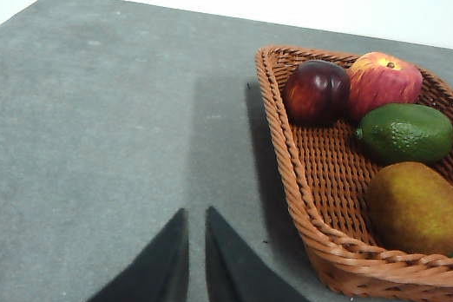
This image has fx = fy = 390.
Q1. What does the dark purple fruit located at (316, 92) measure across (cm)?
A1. 5.9

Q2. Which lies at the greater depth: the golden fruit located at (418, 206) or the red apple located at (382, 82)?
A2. red apple

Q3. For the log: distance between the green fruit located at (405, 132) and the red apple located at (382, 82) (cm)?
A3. 5.9

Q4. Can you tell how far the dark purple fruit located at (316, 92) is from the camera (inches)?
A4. 14.3

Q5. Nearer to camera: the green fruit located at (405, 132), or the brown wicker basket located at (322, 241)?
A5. brown wicker basket

